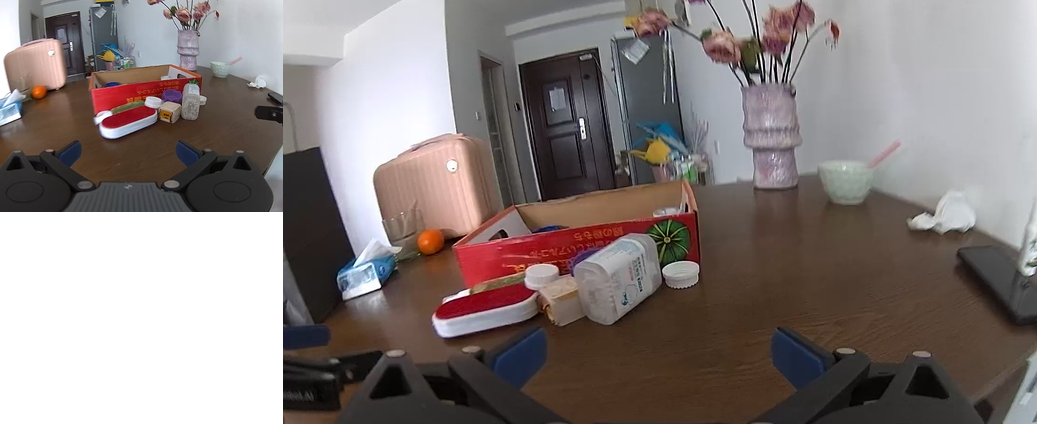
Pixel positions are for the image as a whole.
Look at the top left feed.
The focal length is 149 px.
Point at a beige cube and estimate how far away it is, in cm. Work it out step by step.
Location: (169, 111)
Edge pixels: (166, 122), (172, 102)
Span in pixels = sqrt((172 - 166)^2 + (122 - 102)^2) = 21 px
Physical span: about 4.8 cm
Depth = focal length * physical span / span in pixels = 149 * 4.8 / 21 = 34.1 cm
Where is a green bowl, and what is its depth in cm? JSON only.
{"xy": [220, 68], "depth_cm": 62.5}
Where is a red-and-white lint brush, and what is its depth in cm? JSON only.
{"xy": [128, 120], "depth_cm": 29.1}
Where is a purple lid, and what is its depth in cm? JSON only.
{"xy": [171, 96], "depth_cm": 36.1}
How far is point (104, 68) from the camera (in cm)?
314.5
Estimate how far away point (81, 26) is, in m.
4.088
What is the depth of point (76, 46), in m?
4.299
